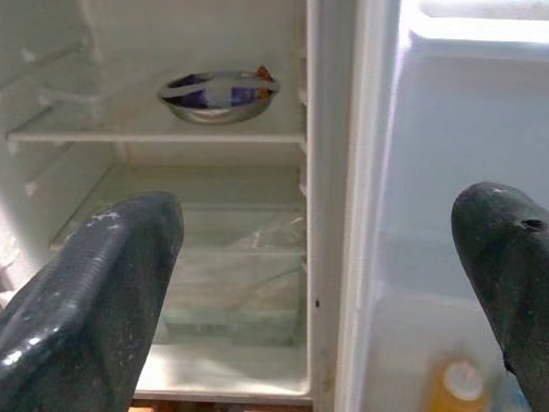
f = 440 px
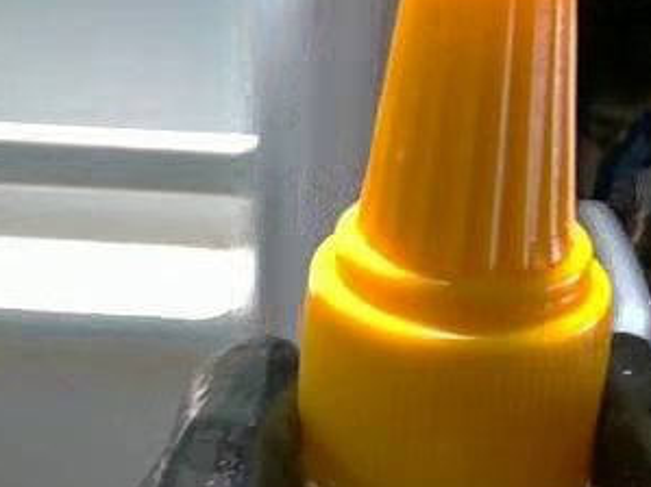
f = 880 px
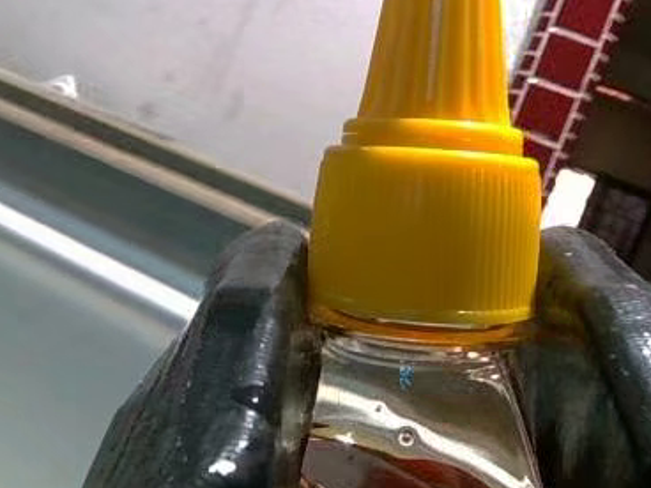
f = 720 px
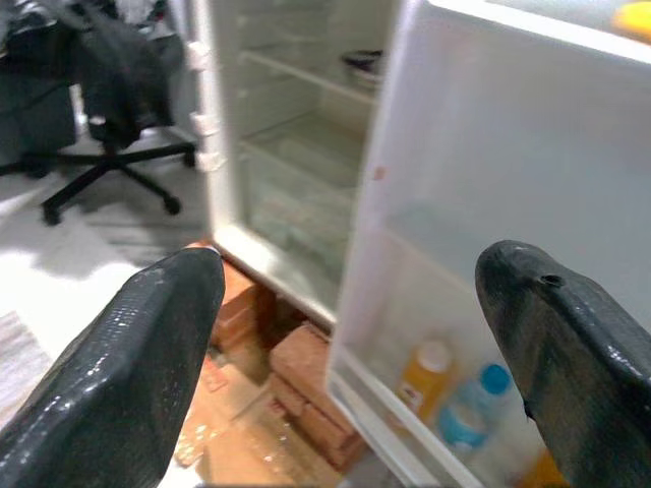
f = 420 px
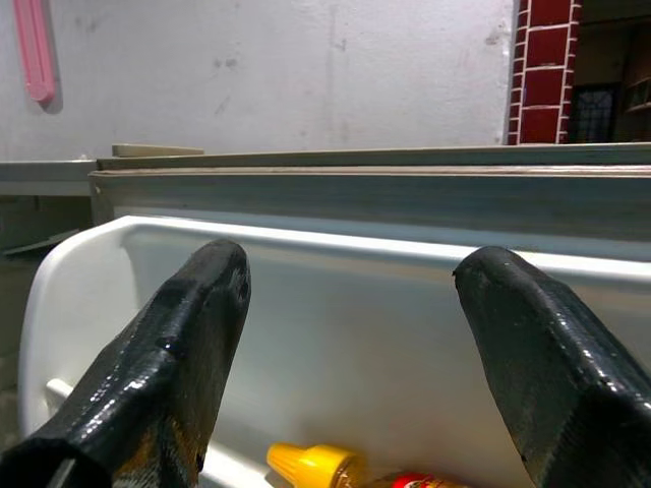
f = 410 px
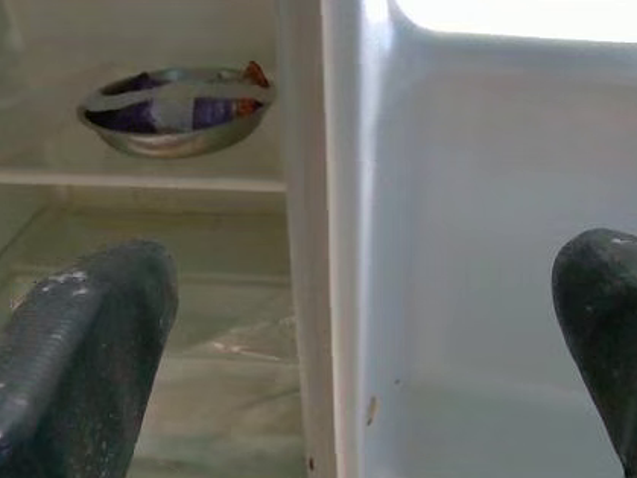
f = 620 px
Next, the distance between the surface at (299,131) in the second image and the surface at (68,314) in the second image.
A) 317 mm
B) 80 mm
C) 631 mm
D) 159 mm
B) 80 mm

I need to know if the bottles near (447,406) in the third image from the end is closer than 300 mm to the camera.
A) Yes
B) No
B) No

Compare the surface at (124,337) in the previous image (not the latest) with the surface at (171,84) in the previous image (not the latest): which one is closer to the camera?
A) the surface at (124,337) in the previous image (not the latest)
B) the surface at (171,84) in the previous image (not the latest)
A) the surface at (124,337) in the previous image (not the latest)

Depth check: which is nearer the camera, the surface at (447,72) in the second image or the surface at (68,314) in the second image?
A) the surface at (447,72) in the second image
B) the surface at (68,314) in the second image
A) the surface at (447,72) in the second image

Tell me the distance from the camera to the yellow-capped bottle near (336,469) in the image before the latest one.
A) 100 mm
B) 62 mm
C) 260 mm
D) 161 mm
D) 161 mm

